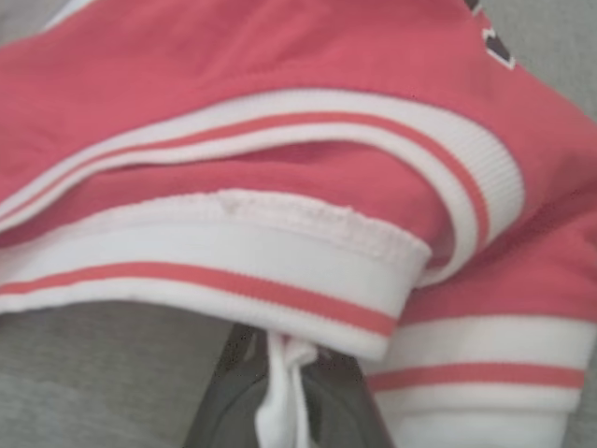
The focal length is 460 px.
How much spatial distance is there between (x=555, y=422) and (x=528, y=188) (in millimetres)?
43

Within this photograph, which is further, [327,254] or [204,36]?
[204,36]

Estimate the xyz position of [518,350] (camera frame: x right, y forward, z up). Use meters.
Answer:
(0.041, 0.083, -0.023)

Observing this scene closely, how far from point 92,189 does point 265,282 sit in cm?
4.8

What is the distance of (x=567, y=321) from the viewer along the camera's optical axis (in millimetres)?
86

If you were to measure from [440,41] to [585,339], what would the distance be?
73 millimetres

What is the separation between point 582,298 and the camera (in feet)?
0.286

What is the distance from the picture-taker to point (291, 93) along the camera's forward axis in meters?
0.094

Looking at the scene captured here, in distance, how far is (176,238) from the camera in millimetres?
83

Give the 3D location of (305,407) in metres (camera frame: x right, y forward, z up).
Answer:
(0.001, 0.071, -0.029)

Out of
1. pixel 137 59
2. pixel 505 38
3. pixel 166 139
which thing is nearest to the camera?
pixel 166 139

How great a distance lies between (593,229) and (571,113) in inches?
1.18

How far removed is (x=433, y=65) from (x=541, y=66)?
7.8 centimetres

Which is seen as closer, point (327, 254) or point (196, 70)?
point (327, 254)

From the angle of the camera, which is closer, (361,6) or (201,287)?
(201,287)

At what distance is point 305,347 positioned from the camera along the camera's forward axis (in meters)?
0.074

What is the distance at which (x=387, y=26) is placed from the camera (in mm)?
111

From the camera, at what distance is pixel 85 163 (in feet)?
0.328

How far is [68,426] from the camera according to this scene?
91 mm

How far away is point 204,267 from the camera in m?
0.078

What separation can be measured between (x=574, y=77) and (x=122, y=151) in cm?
14.5

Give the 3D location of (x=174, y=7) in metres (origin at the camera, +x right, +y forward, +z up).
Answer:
(-0.032, 0.119, 0.055)

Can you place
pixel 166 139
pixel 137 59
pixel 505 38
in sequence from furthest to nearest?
pixel 505 38 → pixel 137 59 → pixel 166 139
